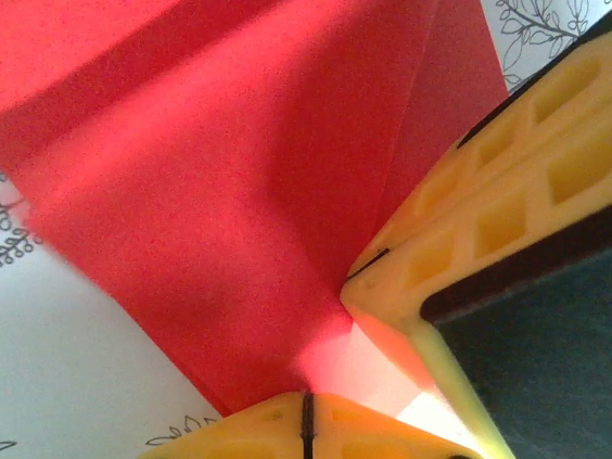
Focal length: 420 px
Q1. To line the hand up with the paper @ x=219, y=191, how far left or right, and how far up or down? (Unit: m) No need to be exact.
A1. Left: 0.02 m; up: 0.05 m

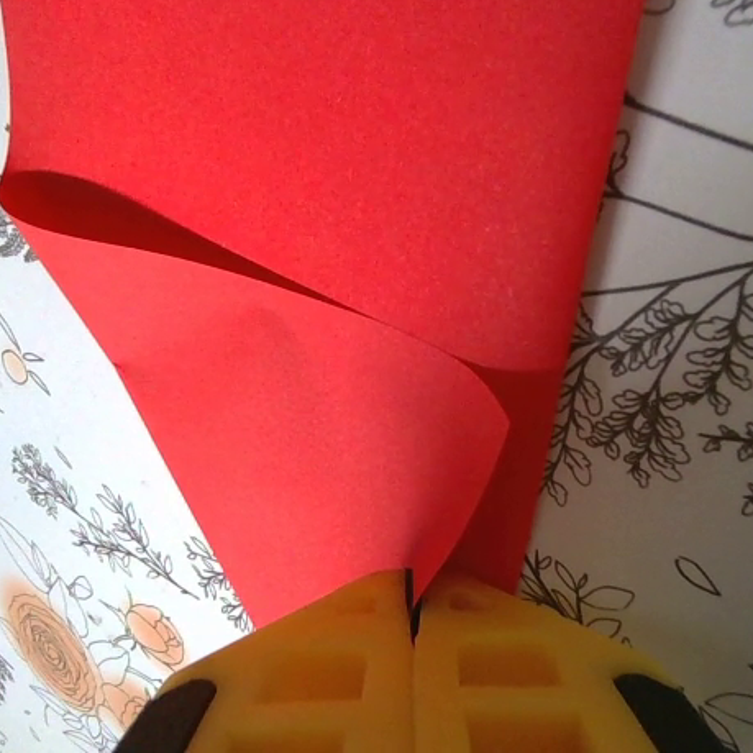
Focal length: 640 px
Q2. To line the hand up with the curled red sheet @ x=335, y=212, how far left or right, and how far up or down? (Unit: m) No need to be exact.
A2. Left: 0.01 m; up: 0.05 m

